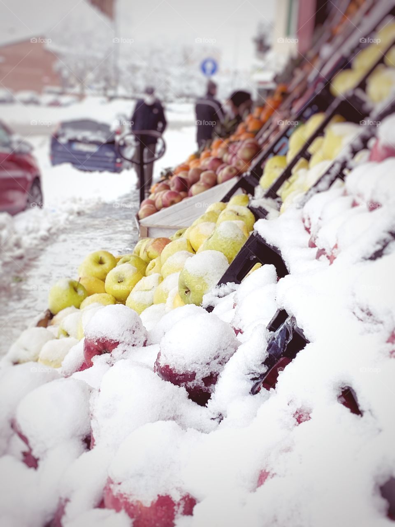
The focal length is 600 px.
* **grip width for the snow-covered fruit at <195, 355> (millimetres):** 91
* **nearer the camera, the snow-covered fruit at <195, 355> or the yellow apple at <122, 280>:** snow-covered fruit
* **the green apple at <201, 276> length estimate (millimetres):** 90
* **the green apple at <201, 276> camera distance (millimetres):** 879
